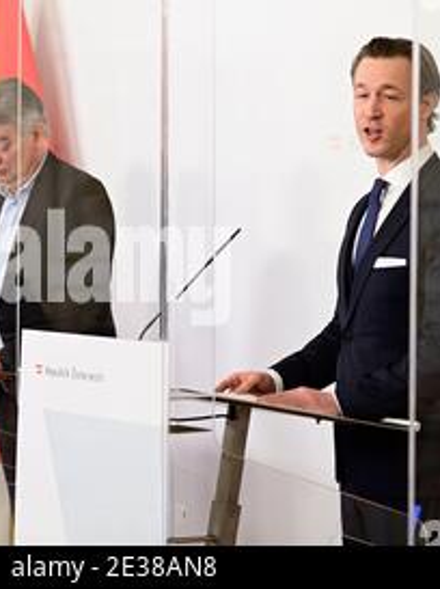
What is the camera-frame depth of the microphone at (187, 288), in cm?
291.8
